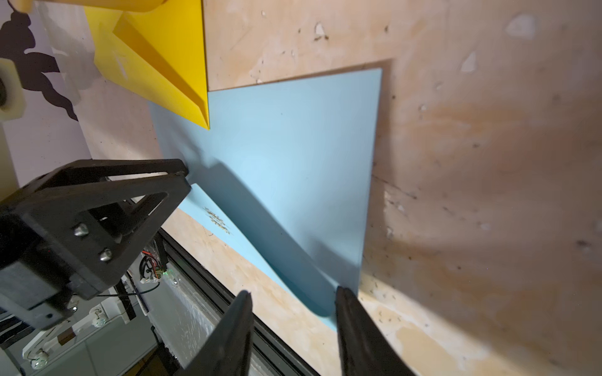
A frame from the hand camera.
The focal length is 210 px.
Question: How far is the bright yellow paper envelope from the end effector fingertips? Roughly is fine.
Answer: About 188 mm from the bright yellow paper envelope.

